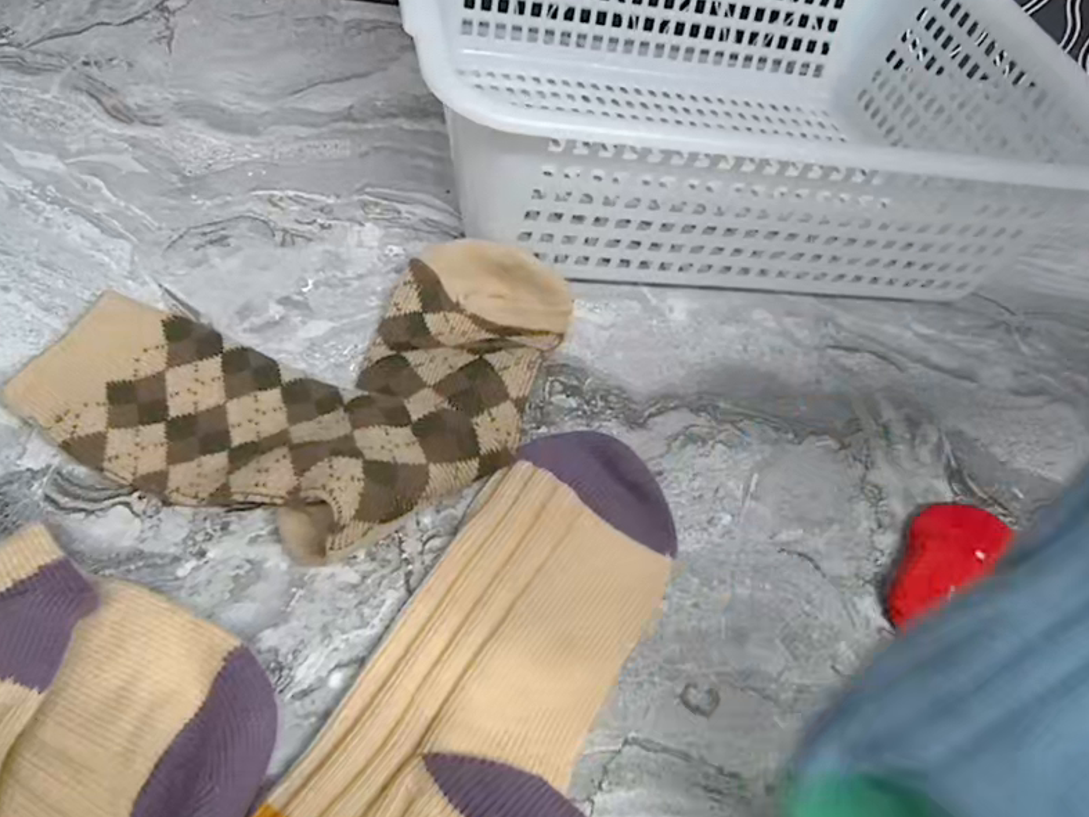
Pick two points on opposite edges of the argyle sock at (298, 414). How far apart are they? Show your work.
Physical size ≈ 17.6 cm
Edge pixels: (66, 449), (532, 380)
Size in the image = √((532 − 66)² + (449 − 380)²) = 471 px
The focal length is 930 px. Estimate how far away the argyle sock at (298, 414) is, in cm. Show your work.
Depth = focal length × physical size ÷ size in the image = 930 × 17.6 ÷ 471 = 34.8 cm
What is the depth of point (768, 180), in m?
0.395
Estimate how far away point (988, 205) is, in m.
0.421
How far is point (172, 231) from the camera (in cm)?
42.4
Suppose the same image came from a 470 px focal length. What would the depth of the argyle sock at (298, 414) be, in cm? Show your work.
Depth = focal length × physical size ÷ size in the image = 470 × 17.6 ÷ 471 = 17.6 cm
